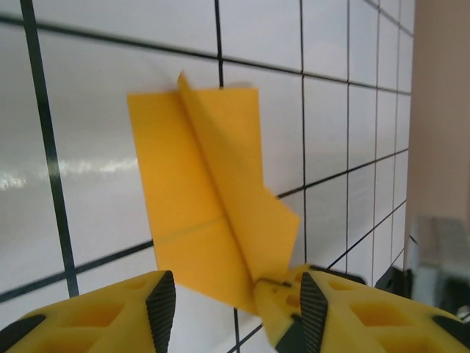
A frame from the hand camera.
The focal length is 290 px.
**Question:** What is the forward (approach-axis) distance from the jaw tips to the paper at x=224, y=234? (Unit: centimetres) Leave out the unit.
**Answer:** 8.8

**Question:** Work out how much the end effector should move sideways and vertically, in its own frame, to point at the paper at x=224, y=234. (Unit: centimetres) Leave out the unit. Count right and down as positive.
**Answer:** (-0.8, 4.7)

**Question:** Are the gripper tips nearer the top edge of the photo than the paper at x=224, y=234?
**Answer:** no

